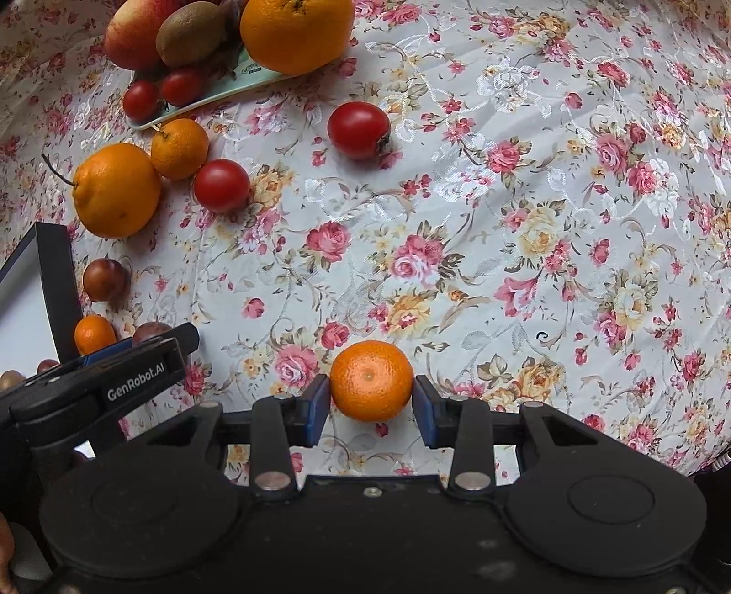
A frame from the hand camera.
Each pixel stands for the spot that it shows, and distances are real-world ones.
> What distance separates pixel 345,8 from pixel 384,257? Answer in a sentence.
Measured in 3D, the distance from pixel 345,8 to pixel 384,257 is 14.7 centimeters.
> From this vantage point, how far off is pixel 345,8? Answer in a sentence.
The range from the camera to pixel 345,8 is 13.2 centimeters.
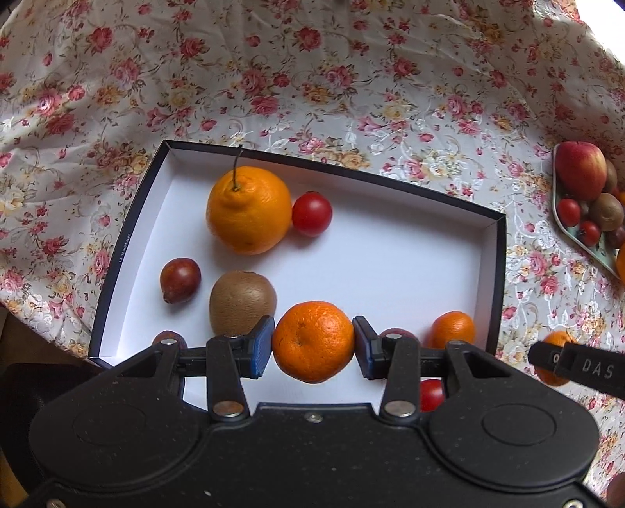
> What distance separates pixel 164,82 from pixel 527,295? Answer in a sentence.
Measured in 3D, the distance from pixel 164,82 to pixel 527,295 is 43.4 centimeters.
> From this vantage point, how far off is pixel 434,199? Answer in a sentence.
The range from the camera to pixel 434,199 is 23.0 centimeters.
